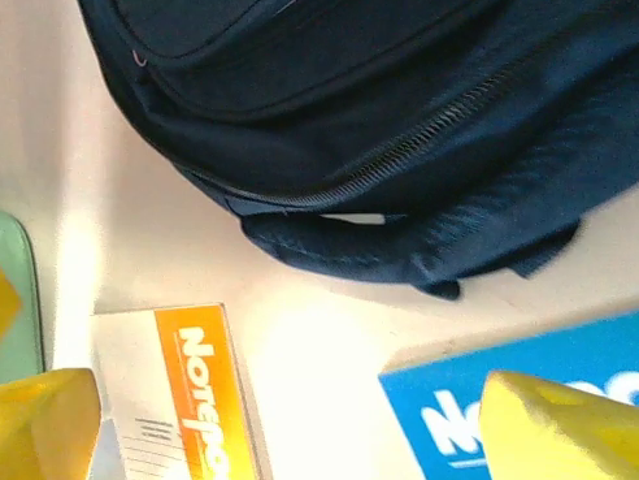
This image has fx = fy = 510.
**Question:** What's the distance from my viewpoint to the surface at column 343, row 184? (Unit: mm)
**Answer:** approx. 153 mm

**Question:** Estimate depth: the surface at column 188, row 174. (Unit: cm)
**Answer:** approx. 21 cm

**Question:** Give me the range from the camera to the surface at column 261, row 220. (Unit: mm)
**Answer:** approx. 198 mm

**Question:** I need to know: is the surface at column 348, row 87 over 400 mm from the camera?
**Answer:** no

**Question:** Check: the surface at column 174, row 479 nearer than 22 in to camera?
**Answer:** yes

